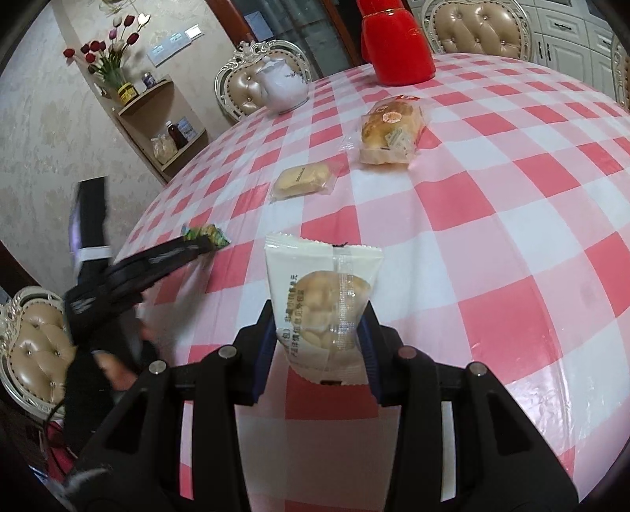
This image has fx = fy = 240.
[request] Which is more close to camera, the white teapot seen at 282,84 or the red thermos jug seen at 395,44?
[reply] The red thermos jug.
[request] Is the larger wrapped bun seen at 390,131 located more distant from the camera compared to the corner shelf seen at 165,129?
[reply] Nope.
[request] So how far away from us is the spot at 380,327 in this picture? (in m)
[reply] ~0.094 m.
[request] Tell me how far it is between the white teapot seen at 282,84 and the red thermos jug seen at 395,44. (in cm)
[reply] ~28.0 cm.
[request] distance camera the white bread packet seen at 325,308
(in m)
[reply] ~0.102 m.
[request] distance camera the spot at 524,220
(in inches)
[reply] ~5.0 in.
